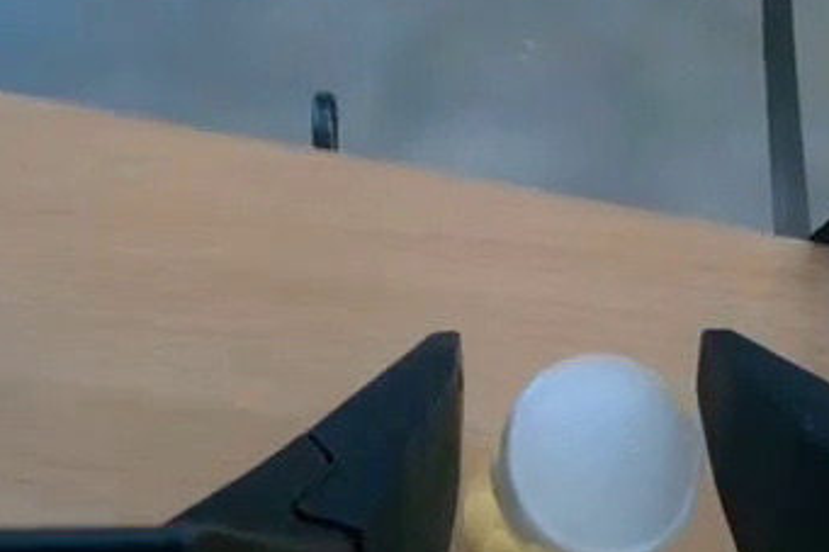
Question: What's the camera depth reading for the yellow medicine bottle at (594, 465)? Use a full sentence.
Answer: The yellow medicine bottle at (594, 465) appears at a camera distance of 0.100 m.

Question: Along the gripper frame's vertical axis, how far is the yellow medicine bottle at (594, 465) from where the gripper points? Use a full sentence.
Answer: From the hand camera's perspective, the yellow medicine bottle at (594, 465) is offset from the gripper centerline by 0.008 m down.

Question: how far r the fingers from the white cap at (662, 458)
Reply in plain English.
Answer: Straight-line range from the fingertips to the white cap at (662, 458): 0.016 m.

